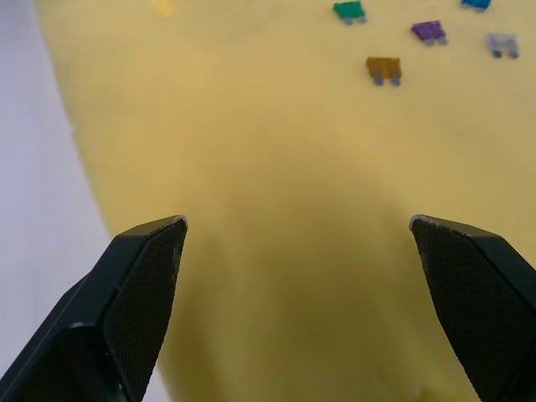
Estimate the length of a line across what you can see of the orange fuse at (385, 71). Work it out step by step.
Real size ≈ 1.9 cm
Endpoints: (368, 71), (400, 71)
Size in pixels = 400 - 368 = 32 px
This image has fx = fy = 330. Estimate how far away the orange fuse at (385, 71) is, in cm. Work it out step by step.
Depth = focal length * real size / size in pixels = 330 * 1.9 / 32 = 19.6 cm
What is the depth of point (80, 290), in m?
0.061
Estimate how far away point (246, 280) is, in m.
0.109
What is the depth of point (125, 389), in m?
0.063
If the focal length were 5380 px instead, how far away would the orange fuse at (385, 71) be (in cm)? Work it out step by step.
Depth = focal length * real size / size in pixels = 5380 * 1.9 / 32 = 319.4 cm
